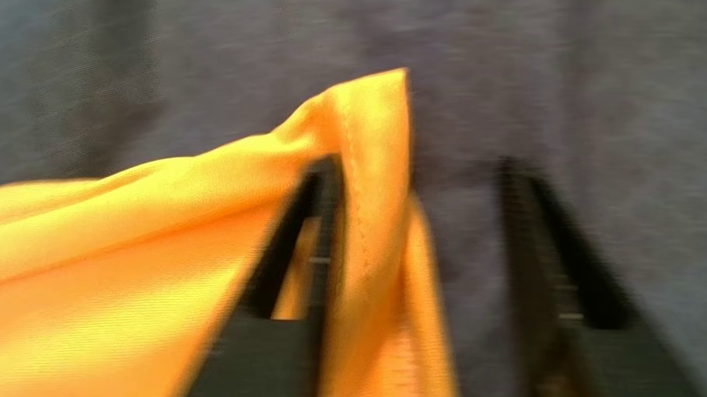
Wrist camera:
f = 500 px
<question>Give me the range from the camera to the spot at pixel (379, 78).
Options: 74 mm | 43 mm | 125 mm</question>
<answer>125 mm</answer>
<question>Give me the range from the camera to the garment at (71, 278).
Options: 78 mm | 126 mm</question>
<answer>126 mm</answer>
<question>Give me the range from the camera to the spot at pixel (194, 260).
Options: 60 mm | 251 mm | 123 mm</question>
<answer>123 mm</answer>
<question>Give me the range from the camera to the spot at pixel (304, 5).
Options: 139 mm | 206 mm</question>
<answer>139 mm</answer>
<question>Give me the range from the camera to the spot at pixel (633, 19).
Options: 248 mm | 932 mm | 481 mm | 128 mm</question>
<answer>128 mm</answer>
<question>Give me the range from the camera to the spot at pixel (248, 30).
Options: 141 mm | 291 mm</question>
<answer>141 mm</answer>
